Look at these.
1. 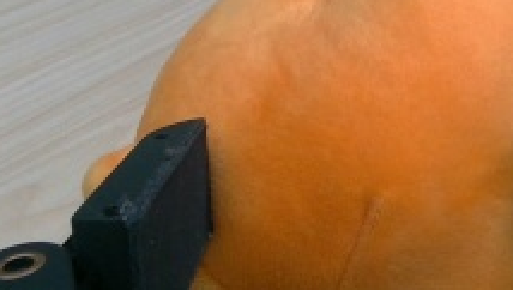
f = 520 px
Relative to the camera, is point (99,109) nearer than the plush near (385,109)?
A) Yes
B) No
B)
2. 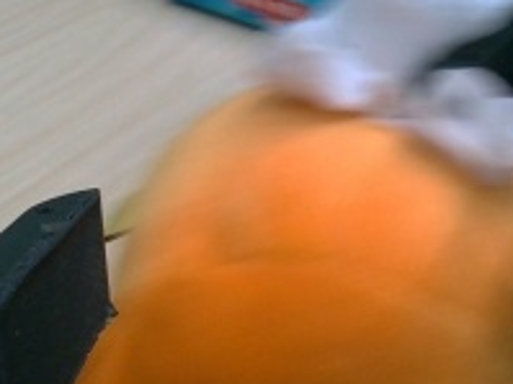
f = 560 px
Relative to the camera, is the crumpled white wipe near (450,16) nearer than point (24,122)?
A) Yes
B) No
A)
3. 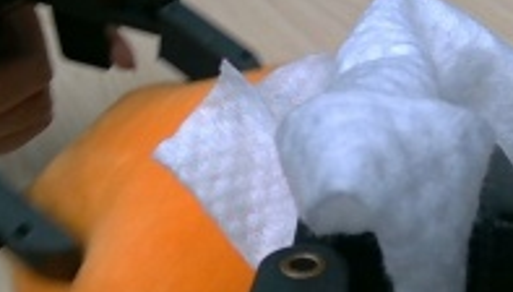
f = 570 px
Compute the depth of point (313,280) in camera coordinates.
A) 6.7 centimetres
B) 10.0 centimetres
A)
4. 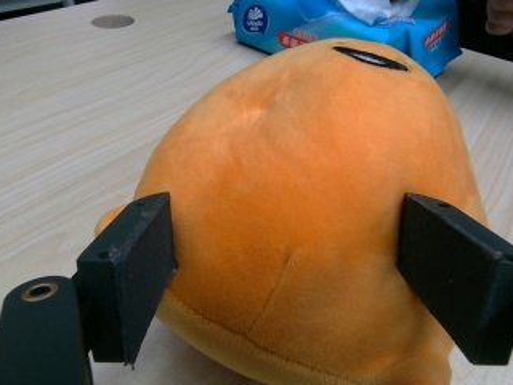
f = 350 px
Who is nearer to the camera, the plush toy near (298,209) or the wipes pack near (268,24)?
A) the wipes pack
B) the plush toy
B)
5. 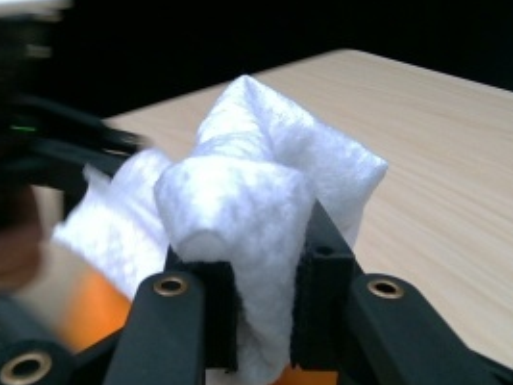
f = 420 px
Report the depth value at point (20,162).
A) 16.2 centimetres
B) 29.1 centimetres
A)
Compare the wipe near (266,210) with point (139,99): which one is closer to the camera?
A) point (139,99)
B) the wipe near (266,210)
B)
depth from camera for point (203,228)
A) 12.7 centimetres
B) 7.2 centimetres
B)
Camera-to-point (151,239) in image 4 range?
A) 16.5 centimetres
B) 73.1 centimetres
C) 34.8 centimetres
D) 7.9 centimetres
D)
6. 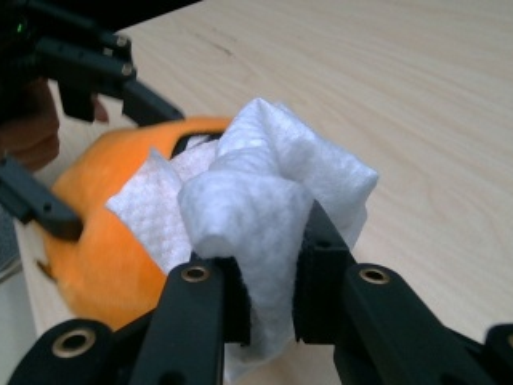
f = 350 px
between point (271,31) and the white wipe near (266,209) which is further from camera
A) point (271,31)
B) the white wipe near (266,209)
A)
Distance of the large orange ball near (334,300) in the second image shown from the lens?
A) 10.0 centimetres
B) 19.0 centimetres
A)
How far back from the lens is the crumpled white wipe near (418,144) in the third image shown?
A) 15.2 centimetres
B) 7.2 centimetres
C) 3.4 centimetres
B)
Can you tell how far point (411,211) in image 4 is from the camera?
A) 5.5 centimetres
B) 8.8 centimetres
B)
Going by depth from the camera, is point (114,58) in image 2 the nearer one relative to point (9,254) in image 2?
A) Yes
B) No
B)
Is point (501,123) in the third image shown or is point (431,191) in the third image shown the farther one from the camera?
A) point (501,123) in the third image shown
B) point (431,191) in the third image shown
A)
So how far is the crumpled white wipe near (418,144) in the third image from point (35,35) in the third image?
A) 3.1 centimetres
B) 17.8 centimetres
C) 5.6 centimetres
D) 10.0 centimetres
B)
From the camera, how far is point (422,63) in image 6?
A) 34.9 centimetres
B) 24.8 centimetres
A)
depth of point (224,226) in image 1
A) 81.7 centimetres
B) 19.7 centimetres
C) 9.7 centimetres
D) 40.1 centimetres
C)
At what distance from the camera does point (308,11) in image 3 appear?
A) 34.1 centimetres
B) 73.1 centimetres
A)
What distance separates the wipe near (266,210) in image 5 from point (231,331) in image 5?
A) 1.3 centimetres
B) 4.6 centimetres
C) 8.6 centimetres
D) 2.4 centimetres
D)
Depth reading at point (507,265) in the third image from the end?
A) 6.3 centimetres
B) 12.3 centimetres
A)
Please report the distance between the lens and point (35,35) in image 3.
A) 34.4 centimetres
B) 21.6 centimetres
B)
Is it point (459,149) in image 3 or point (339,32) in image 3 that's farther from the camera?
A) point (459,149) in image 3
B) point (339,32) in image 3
B)
